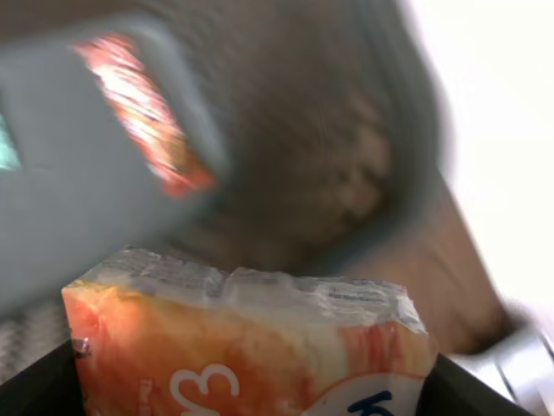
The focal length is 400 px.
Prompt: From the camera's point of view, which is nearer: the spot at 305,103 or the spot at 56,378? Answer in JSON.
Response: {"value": "spot at 56,378"}

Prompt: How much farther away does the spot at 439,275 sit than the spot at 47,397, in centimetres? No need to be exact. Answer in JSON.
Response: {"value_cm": 56}

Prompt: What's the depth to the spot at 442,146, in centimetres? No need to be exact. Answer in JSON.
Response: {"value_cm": 63}

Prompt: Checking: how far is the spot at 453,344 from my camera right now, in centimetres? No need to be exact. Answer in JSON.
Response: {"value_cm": 63}

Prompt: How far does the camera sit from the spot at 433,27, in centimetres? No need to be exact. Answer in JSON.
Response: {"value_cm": 55}

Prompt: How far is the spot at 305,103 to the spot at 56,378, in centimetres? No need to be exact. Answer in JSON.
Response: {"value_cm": 51}

